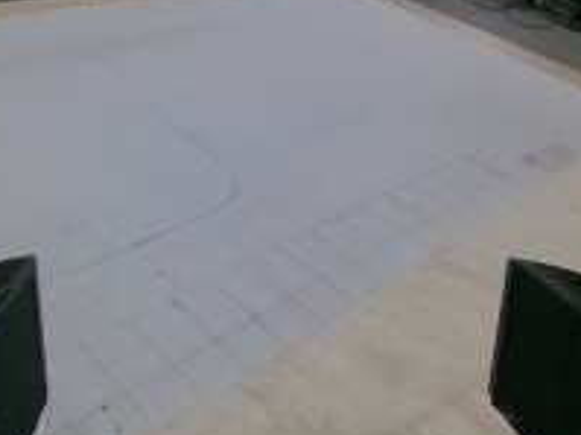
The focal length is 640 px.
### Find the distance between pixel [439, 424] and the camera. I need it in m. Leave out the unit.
0.181

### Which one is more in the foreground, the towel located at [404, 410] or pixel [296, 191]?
towel located at [404, 410]

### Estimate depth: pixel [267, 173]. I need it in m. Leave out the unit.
0.316

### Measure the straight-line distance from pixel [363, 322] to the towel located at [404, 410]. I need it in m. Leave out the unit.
0.035

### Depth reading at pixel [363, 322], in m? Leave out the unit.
0.209

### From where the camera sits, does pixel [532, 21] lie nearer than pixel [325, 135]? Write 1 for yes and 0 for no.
0

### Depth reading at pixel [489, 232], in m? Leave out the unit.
0.266

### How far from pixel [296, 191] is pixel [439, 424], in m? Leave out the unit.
0.151

